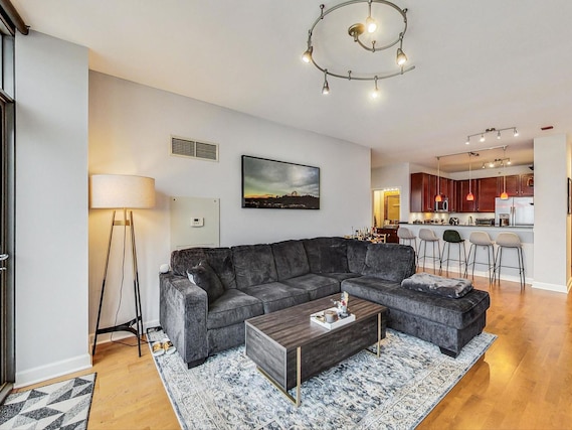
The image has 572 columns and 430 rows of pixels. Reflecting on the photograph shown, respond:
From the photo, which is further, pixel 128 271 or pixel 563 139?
pixel 563 139

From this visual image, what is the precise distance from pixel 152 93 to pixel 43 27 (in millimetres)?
988

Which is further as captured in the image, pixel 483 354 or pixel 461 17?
pixel 483 354

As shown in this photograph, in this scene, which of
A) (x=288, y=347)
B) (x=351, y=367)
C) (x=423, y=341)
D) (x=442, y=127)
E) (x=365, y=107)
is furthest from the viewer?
(x=442, y=127)

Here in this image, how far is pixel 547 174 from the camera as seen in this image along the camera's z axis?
4.56 meters

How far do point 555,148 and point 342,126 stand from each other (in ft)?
11.8

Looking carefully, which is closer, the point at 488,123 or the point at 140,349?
the point at 140,349

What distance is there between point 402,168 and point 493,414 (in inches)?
246

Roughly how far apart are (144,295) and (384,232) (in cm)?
635

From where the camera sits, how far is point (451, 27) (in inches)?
77.7

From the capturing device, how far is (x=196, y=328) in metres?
2.24

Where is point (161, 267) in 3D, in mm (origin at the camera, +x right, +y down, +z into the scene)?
(-1326, 555, 2872)

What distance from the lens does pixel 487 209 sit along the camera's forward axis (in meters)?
7.47

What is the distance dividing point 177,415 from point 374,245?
301cm

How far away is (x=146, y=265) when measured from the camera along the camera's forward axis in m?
2.92

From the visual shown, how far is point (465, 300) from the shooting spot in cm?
254

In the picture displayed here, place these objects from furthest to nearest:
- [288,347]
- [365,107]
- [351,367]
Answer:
[365,107] > [351,367] > [288,347]

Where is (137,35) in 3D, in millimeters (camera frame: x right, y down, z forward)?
(-1158, -1392, 2101)

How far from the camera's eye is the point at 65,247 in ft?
7.17

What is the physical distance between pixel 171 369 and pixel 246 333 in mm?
687

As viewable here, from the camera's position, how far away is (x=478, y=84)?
9.14 ft

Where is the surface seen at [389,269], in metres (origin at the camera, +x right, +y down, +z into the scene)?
(1.35, 0.71, 3.54)

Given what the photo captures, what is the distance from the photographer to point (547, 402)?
1847 millimetres
